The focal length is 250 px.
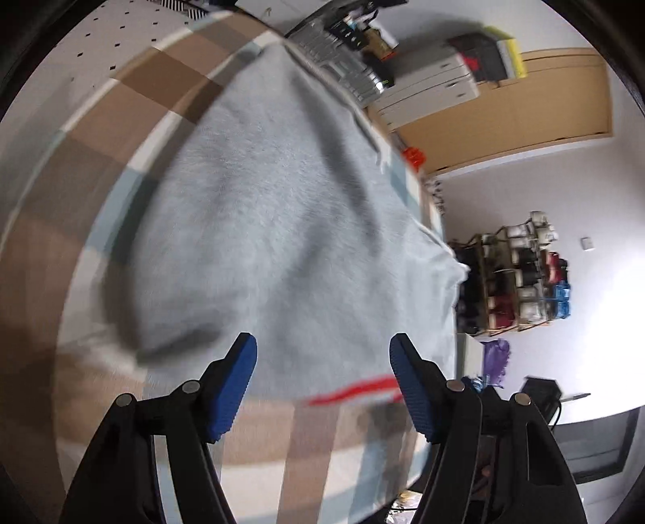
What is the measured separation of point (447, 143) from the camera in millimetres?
1624

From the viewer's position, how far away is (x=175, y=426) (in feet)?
0.167

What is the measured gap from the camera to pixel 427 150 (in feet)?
5.808

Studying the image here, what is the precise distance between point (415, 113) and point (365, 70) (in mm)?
427

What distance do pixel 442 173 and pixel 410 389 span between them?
2.307m

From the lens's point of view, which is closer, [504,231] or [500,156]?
[504,231]

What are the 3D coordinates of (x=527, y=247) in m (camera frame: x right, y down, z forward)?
(1.164, -0.140, 1.071)

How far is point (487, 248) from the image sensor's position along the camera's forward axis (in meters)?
1.324

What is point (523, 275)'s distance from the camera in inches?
41.95

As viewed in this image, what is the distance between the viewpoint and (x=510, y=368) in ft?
3.653

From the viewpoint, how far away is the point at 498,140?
1.387 m

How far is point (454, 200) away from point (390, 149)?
182.7 cm

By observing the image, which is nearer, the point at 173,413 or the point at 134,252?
the point at 173,413

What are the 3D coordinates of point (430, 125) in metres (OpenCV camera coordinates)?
(0.798, -1.108, 1.528)

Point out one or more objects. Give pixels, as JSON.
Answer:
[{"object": "grey garment", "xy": [290, 225]}, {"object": "checked blanket", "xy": [80, 133]}]

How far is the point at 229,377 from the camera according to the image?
80 millimetres

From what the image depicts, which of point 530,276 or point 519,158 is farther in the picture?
point 519,158

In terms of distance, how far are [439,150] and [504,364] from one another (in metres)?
1.674
